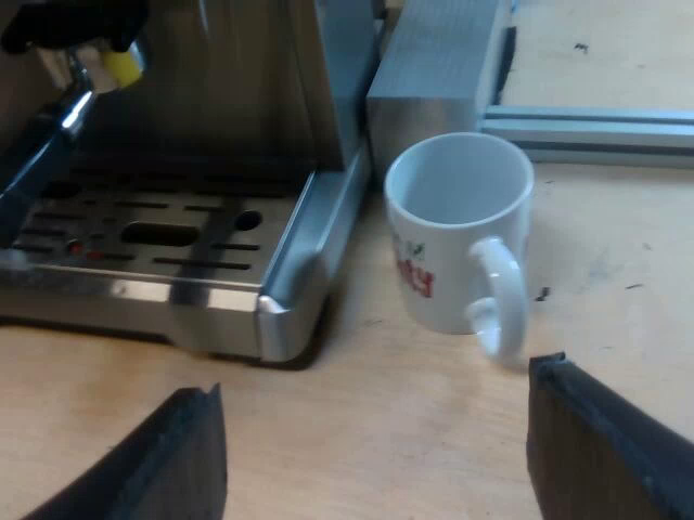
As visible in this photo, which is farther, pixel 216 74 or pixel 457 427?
pixel 216 74

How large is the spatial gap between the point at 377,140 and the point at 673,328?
0.232 m

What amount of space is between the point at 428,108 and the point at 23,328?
0.322 m

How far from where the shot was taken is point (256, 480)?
36.5 cm

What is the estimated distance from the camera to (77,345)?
45.2cm

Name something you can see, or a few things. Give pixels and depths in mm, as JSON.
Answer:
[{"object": "espresso machine", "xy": [163, 249], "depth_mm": 419}, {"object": "white mug", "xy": [455, 233], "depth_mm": 346}]

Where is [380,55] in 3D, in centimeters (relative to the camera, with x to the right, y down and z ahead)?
(1.9, -17.2, 52.7)

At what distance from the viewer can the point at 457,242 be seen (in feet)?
1.146

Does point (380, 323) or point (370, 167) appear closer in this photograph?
point (380, 323)

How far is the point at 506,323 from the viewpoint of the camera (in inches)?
13.39

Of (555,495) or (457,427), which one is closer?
(555,495)

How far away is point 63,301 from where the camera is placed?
1.376ft

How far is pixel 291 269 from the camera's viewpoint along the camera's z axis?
0.396 metres

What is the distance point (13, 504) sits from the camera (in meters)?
0.378

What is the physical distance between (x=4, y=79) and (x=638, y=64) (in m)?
0.502

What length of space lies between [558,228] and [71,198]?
342mm

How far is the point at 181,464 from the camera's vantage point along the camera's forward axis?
92 millimetres

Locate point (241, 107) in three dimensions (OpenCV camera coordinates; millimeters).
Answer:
(-76, -108, 437)
